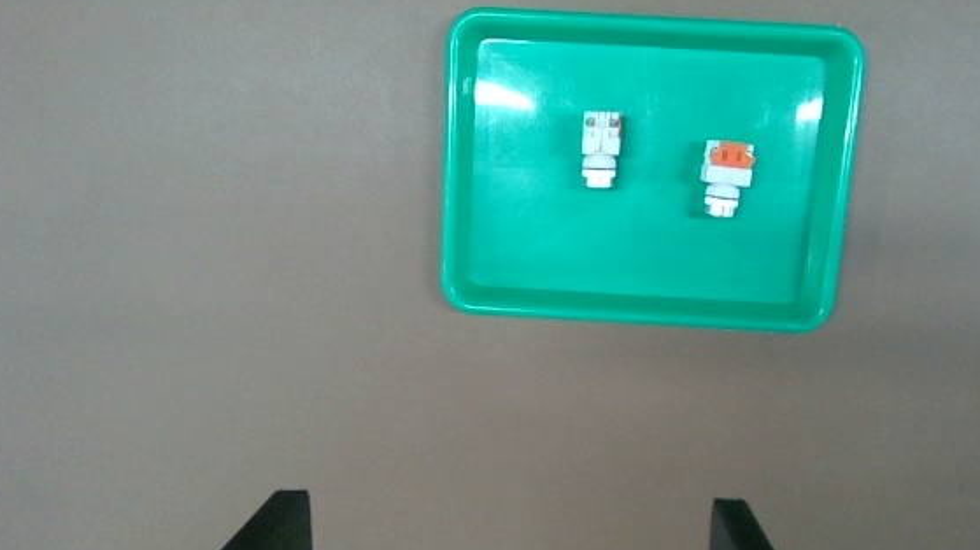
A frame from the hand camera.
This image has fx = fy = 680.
width (the green tray seen at 539,246) - 332 millimetres
the green tray seen at 539,246 depth estimate - 601 millimetres
